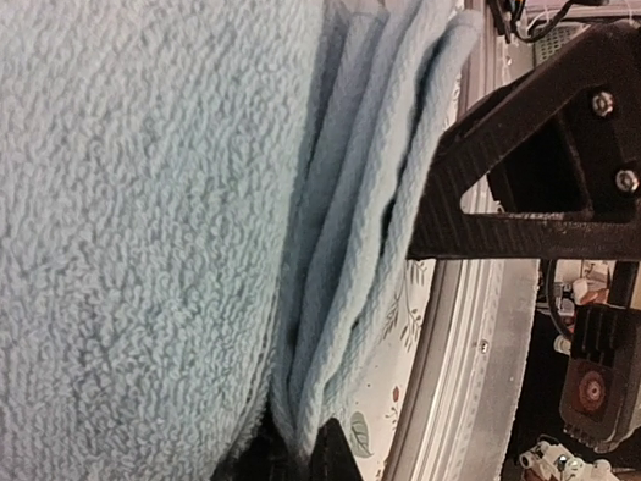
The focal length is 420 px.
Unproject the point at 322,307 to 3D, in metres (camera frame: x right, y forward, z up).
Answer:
(0.001, 0.090, -0.015)

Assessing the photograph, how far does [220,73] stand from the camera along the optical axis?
64mm

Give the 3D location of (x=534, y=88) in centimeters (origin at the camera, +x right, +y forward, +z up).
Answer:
(5.2, 8.7, 3.6)

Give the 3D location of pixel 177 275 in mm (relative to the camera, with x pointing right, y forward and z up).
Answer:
(-22, 62, -6)

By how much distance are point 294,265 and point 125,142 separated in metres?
0.046

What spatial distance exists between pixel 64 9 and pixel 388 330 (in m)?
0.147

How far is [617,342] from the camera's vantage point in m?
0.118

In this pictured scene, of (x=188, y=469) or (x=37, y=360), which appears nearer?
(x=37, y=360)

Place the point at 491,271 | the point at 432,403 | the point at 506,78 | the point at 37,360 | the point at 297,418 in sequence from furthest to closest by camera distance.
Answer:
the point at 506,78
the point at 491,271
the point at 432,403
the point at 297,418
the point at 37,360

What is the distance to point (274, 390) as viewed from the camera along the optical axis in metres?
0.087

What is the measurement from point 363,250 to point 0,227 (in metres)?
0.070

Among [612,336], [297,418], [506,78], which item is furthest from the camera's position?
[506,78]

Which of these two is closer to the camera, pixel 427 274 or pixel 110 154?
pixel 110 154

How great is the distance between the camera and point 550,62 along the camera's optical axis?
87 millimetres

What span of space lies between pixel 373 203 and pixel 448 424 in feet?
0.728

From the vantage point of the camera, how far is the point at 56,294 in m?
0.047

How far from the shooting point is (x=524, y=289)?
20.17 inches

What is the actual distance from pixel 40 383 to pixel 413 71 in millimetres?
100

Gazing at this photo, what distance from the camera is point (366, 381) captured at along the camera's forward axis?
14.7cm

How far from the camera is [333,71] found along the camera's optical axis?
0.335ft

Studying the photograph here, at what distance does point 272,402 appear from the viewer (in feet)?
0.286

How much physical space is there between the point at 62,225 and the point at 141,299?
0.64 inches
